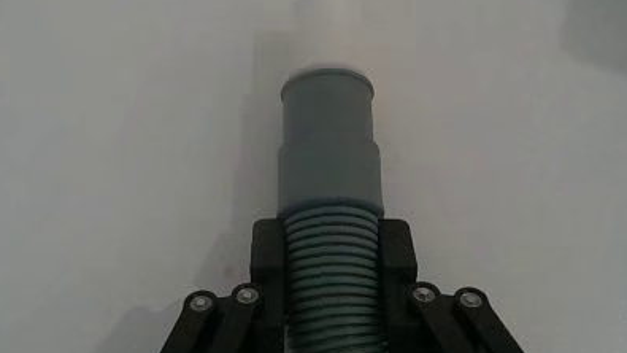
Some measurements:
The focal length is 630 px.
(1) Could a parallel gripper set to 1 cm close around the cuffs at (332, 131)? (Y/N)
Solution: N
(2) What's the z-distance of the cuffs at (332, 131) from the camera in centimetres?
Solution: Maybe 15.0 cm.
